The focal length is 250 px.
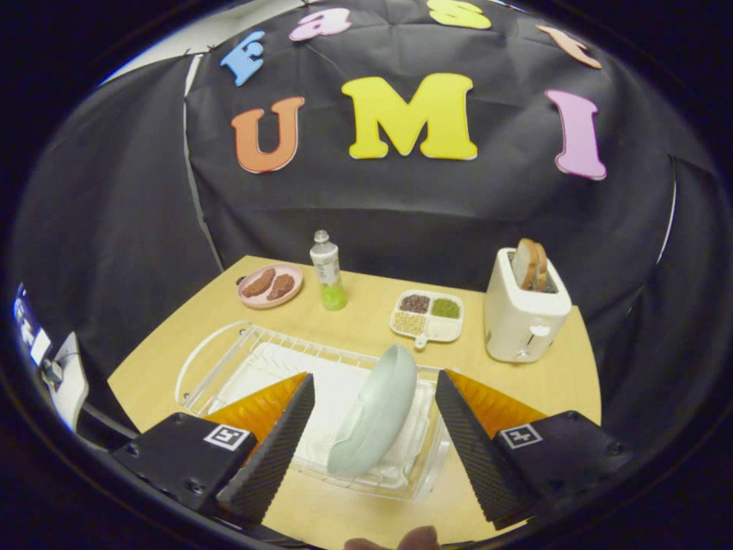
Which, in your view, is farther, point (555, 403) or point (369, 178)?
point (369, 178)

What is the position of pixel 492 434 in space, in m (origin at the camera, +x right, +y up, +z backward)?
(0.050, -0.073, -0.068)

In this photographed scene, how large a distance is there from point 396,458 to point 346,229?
69.0cm

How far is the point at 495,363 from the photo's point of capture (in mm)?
419

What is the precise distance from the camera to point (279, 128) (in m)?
0.600

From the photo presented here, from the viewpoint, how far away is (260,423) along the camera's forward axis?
8.1 centimetres

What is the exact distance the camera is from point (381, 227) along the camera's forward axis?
71.2cm

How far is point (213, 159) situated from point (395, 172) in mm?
723

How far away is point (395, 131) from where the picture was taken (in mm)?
534

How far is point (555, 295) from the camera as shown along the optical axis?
33.0cm

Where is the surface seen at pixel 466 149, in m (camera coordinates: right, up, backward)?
(0.247, 0.368, -0.507)

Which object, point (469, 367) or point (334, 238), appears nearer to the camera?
point (469, 367)

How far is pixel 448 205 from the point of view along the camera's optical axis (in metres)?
0.612

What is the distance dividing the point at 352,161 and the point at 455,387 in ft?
2.200

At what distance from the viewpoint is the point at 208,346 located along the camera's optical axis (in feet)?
1.580

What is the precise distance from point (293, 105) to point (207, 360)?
828 millimetres

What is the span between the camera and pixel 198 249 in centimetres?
91.3

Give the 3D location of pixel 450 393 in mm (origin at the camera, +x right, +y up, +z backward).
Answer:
(47, -76, -117)

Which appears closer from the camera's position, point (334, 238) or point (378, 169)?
point (378, 169)

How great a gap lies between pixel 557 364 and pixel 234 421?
0.581 m

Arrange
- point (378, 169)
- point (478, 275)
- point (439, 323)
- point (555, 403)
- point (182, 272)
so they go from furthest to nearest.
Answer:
point (182, 272) > point (478, 275) > point (378, 169) > point (439, 323) > point (555, 403)

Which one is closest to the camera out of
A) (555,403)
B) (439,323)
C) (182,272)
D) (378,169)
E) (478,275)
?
(555,403)

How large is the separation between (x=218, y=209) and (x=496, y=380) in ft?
3.700
